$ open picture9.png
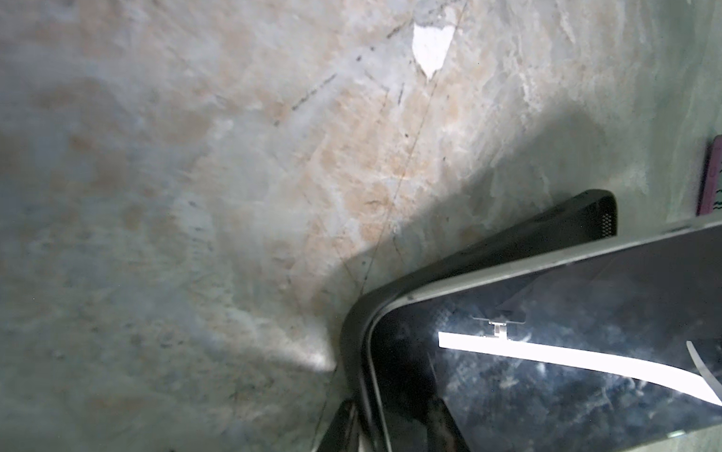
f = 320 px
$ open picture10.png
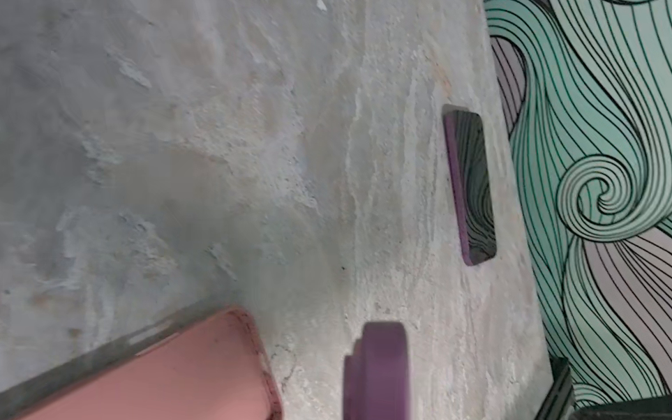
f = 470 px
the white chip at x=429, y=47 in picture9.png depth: 105 millimetres
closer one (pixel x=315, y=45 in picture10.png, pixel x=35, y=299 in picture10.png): pixel x=35, y=299 in picture10.png
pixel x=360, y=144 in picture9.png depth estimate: 96 millimetres
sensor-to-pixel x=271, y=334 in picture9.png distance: 88 millimetres
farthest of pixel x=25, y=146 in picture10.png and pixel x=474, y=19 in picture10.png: pixel x=474, y=19 in picture10.png
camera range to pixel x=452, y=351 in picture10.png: 426 millimetres
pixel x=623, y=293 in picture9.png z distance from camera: 93 millimetres
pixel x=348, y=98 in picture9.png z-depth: 94 millimetres
